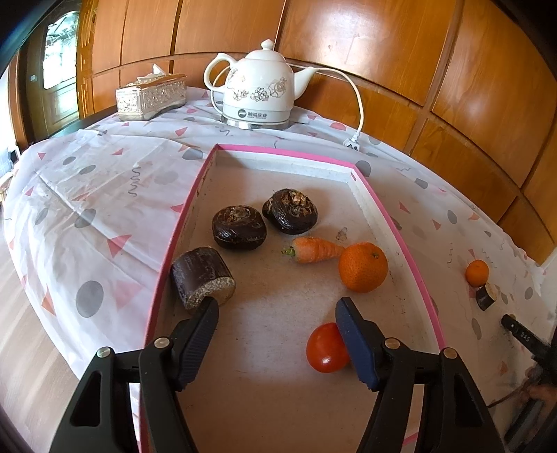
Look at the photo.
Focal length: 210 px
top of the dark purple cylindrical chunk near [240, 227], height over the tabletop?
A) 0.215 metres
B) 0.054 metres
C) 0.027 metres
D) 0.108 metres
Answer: C)
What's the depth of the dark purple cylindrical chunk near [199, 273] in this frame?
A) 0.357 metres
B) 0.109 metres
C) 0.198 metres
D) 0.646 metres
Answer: B)
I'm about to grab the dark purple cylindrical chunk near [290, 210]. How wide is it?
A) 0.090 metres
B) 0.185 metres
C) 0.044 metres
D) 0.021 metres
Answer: C)
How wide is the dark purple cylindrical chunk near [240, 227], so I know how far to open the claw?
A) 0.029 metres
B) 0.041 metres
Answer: B)
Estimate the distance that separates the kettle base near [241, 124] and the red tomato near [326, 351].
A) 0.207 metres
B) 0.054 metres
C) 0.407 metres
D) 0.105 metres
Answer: C)
